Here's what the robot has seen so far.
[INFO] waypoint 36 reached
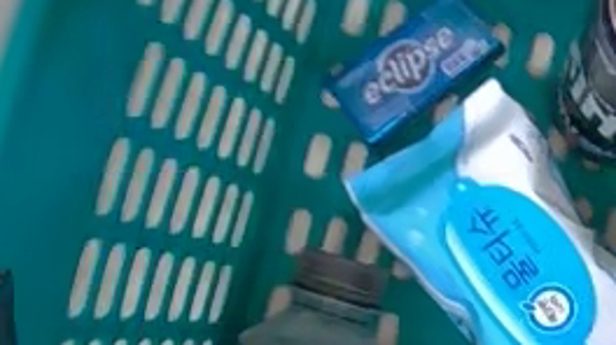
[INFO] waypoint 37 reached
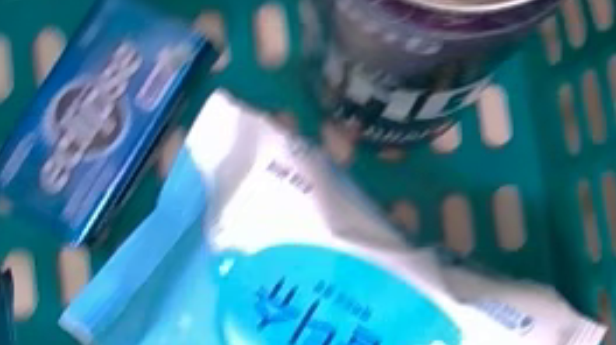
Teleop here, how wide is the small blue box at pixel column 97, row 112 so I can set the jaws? 3.9 centimetres
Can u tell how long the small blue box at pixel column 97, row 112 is 7.6 centimetres
